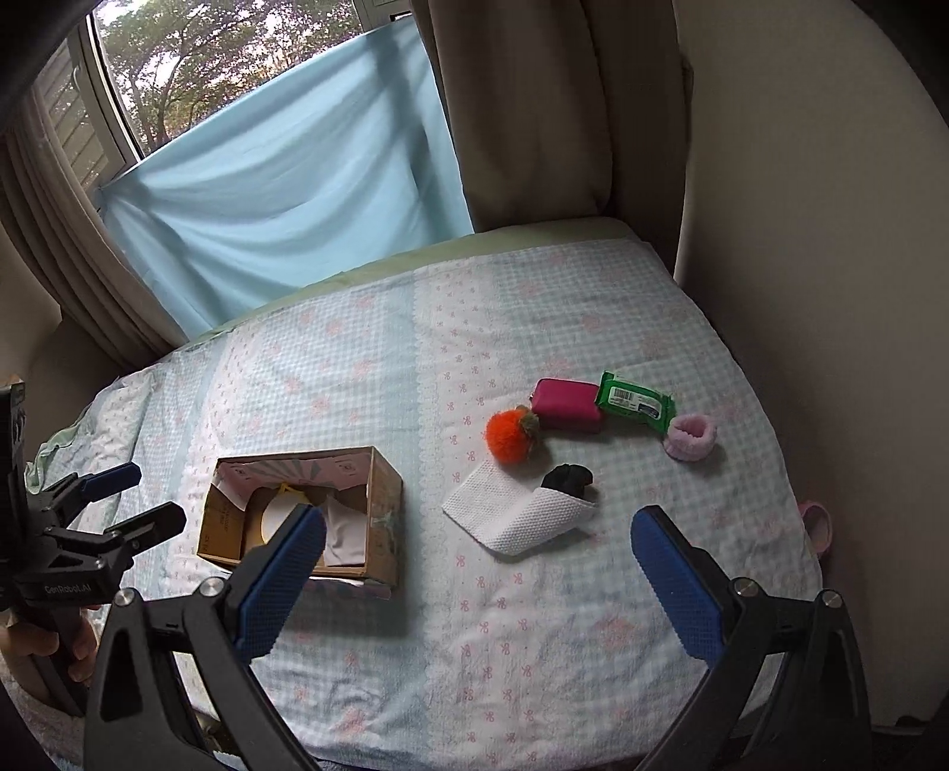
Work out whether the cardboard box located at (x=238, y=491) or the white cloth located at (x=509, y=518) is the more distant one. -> the cardboard box
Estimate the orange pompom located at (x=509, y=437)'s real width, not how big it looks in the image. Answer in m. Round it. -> approx. 0.06 meters
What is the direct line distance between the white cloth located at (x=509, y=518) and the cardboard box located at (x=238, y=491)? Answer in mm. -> approx. 460 millimeters
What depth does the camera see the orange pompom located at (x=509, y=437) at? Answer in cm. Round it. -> approx. 47 centimeters
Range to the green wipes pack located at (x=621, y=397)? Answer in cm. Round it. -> approx. 47 centimeters
